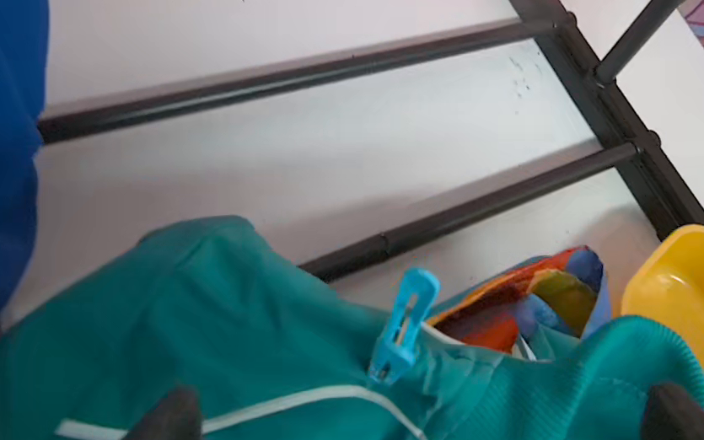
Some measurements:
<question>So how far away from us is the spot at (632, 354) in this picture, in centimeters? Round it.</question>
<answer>19 cm</answer>
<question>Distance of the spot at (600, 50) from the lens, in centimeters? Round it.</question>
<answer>63 cm</answer>
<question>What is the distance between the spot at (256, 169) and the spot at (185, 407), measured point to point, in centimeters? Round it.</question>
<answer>39 cm</answer>
